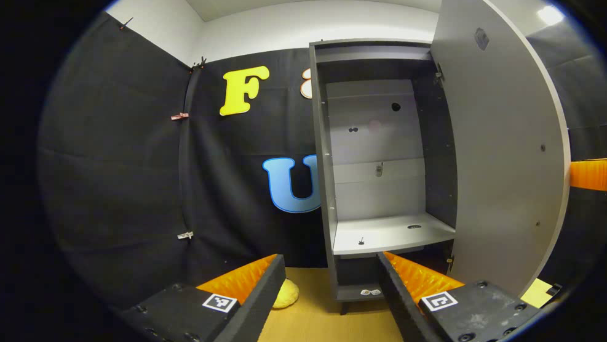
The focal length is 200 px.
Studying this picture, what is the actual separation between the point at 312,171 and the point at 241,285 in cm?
81.7

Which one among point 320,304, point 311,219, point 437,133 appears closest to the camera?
point 437,133

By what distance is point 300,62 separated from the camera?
3.173ft

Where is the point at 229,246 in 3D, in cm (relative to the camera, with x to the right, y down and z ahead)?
(-42.4, 47.1, 97.2)

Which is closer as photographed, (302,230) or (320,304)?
(320,304)

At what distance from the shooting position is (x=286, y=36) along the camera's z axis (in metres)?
1.008

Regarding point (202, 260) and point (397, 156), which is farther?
point (202, 260)

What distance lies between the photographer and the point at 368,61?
0.471 m

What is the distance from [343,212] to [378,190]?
16.7 cm

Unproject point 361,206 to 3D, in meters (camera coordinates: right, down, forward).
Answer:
(0.222, 0.155, 0.721)

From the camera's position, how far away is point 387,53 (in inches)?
16.98

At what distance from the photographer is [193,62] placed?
1053 mm

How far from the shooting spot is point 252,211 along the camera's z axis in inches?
37.65

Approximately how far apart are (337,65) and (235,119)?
2.141ft

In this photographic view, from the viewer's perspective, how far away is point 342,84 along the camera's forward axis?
28.54 inches

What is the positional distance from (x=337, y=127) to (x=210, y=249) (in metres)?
0.996

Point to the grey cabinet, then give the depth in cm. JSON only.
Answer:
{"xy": [376, 142], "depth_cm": 70.5}

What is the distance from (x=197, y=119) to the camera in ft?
3.145
